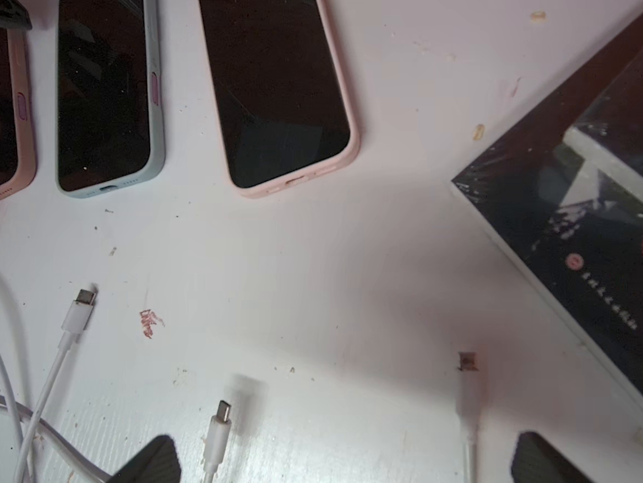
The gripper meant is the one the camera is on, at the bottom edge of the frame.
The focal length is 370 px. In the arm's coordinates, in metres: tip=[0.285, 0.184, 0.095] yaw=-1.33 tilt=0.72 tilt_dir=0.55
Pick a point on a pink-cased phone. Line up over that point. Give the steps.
Pink-cased phone: pixel (22, 178)
Going straight down, the gripper lands at: (387, 402)
Offset right in the picture ≈ -0.234 m
Offset up in the picture ≈ 0.119 m
Picture right, in the arm's axes = (cos(yaw), sin(yaw)) = (cos(-1.33), sin(-1.33)) = (0.238, -0.971)
Picture up, in the arm's axes = (-sin(yaw), cos(yaw)) = (0.971, 0.238)
Move = offset right × picture right + offset up × picture up = -0.234 × (0.238, -0.971) + 0.119 × (0.971, 0.238) = (0.060, 0.256) m
Goal = tip + move = (0.285, 0.184) + (0.060, 0.256) = (0.345, 0.440) m
Length of the move = √(0.060² + 0.256²) = 0.263 m
Lined up before moving (within 0.02 m)? 0.263 ≥ 0.02, so no
